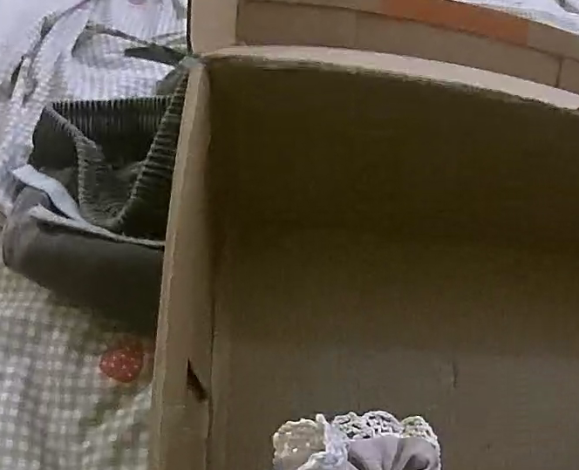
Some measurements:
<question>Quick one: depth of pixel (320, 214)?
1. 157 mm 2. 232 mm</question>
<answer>2.</answer>
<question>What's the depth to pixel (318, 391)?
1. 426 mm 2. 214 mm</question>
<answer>2.</answer>
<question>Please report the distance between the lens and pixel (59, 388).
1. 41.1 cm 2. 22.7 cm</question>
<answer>2.</answer>
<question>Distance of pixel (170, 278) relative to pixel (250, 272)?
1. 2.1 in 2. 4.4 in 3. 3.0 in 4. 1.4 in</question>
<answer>2.</answer>
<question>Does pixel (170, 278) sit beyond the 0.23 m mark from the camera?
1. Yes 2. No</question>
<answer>2.</answer>
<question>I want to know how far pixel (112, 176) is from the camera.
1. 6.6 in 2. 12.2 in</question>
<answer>2.</answer>
